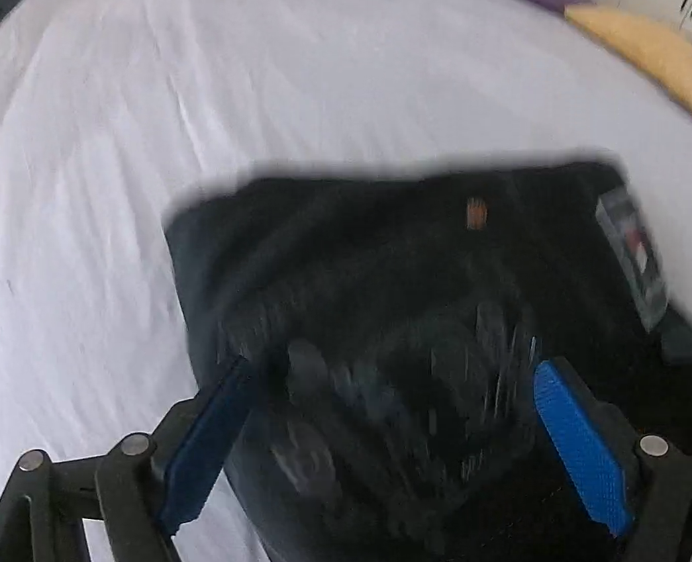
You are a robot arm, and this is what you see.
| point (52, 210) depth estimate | 10 inches |
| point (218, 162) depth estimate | 12 inches |
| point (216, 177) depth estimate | 12 inches |
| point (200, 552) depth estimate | 6 inches |
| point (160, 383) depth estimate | 8 inches |
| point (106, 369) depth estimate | 8 inches |
